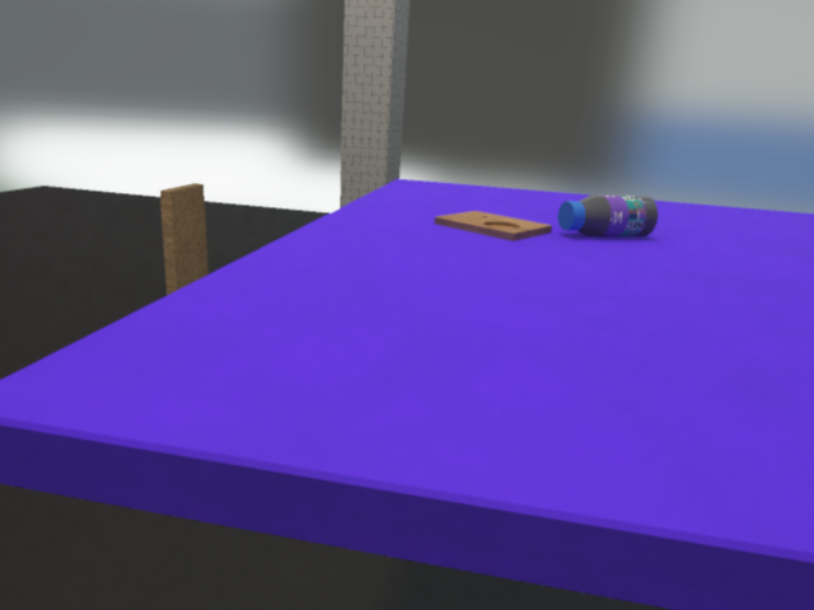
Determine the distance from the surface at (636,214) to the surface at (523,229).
about 0.121 m
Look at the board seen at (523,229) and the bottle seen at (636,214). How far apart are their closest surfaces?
about 0.008 m
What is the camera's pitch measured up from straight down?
about 72 degrees
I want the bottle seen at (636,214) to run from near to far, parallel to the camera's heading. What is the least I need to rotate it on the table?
about 72 degrees
